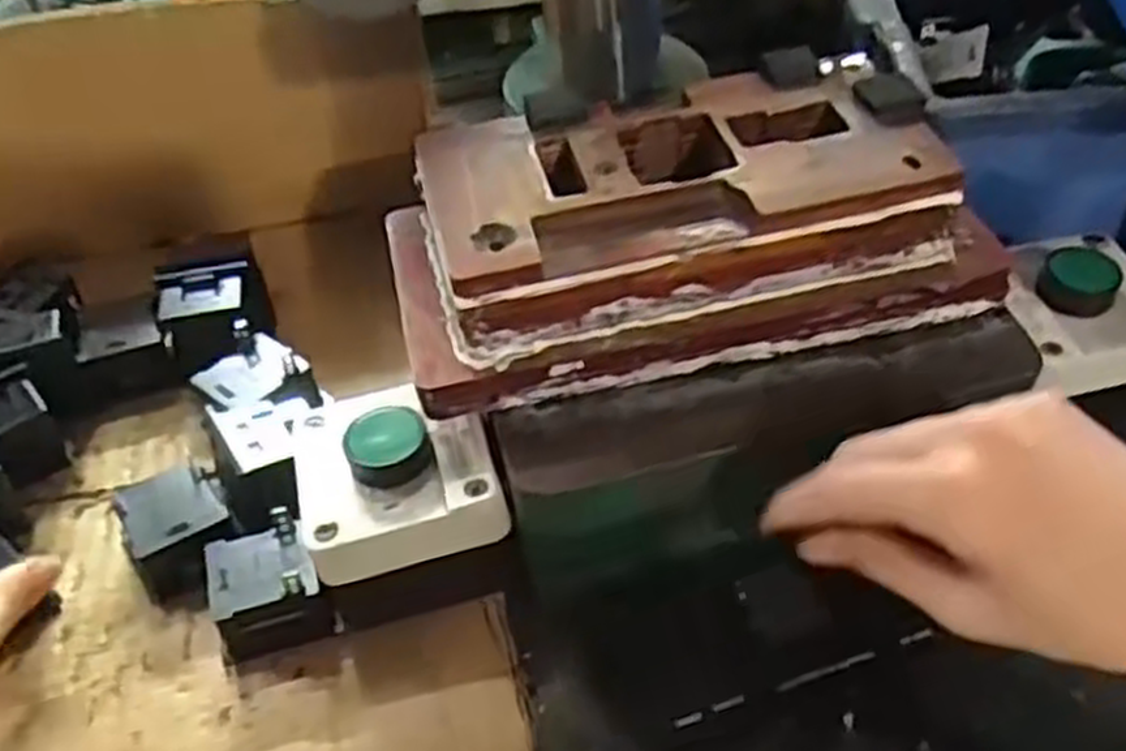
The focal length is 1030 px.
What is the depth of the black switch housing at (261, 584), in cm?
36.8
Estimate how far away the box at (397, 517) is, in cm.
37.2
